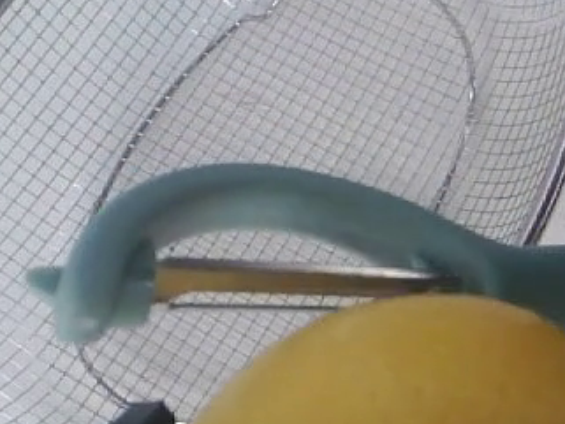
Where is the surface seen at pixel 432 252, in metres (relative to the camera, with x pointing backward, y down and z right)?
(-0.138, 0.007, 0.024)

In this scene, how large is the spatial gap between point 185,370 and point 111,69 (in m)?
0.128

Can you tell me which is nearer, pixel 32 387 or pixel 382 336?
pixel 382 336

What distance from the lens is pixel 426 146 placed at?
353 millimetres

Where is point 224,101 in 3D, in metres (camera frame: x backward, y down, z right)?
(-0.376, -0.047, -0.024)

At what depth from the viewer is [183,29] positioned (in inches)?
14.95

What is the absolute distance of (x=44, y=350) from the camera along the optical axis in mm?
347

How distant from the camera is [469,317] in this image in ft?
0.323

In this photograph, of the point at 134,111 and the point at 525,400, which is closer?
the point at 525,400

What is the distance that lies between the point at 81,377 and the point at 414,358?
10.73 inches

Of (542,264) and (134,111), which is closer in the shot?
(542,264)

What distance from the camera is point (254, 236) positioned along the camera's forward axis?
354mm

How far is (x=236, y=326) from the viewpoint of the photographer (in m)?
0.343

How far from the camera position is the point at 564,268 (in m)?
0.148

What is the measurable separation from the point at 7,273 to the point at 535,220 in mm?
202

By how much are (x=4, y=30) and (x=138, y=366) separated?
0.136 metres

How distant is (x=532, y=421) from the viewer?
0.282 ft

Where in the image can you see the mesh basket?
(361, 44)
